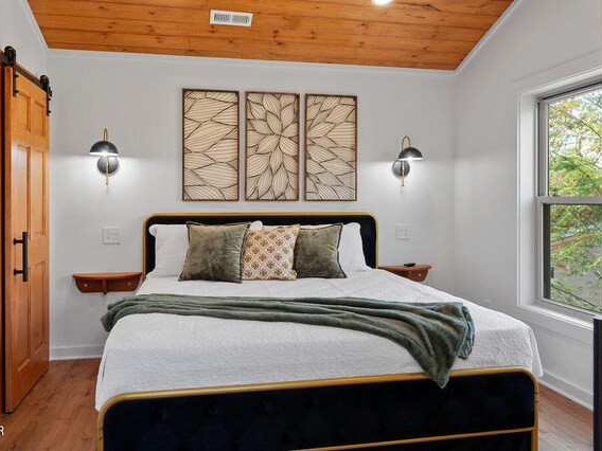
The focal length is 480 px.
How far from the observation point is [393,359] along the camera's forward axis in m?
2.08

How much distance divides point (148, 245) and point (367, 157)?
204 cm

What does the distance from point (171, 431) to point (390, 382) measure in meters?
0.94

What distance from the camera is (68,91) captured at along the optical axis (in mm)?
3766

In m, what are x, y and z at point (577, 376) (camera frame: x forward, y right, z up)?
(3.09, 1.77, -0.97)

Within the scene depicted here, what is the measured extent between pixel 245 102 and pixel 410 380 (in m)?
2.78

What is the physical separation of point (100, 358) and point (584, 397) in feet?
11.3

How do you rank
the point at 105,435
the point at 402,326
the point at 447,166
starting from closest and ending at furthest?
the point at 105,435 < the point at 402,326 < the point at 447,166

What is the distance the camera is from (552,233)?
3486mm

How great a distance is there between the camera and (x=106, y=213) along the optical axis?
384 centimetres

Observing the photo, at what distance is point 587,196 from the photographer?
10.3 feet

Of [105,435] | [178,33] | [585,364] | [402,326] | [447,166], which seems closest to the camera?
[105,435]

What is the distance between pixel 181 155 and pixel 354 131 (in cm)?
152

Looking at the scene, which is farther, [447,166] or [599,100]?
[447,166]

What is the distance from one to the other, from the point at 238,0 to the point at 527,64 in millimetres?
2127

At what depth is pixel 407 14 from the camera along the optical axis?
3619 millimetres

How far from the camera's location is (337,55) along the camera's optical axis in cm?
405

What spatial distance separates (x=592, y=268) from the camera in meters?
3.13

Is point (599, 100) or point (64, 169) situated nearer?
point (599, 100)

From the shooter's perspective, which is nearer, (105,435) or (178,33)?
(105,435)

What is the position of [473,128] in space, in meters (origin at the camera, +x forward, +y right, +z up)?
(4.19, 1.51, 0.85)

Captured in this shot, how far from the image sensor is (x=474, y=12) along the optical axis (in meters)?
3.65

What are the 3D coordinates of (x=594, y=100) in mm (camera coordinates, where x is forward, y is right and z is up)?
(3106, 1892, 811)
